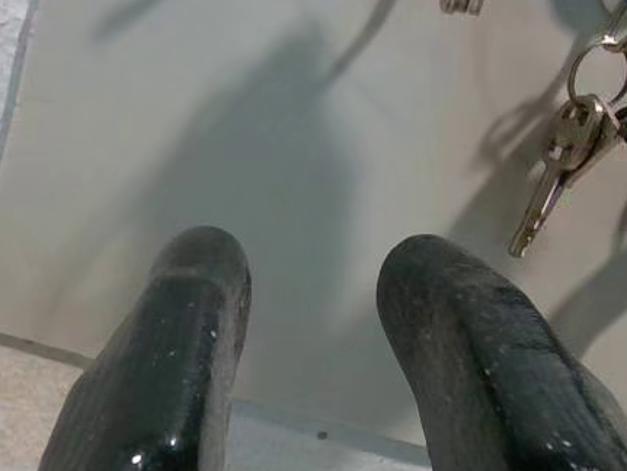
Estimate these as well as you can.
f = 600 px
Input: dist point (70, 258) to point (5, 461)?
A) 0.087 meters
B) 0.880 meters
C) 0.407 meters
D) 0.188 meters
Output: A
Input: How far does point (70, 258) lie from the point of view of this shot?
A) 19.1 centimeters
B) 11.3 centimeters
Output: A
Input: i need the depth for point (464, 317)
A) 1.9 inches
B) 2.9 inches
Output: B
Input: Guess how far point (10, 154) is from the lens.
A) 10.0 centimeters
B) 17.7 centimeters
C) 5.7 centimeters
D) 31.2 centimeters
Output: B
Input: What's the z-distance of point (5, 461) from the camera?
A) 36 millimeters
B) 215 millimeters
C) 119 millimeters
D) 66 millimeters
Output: B
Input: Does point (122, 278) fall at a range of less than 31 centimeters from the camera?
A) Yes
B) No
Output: A
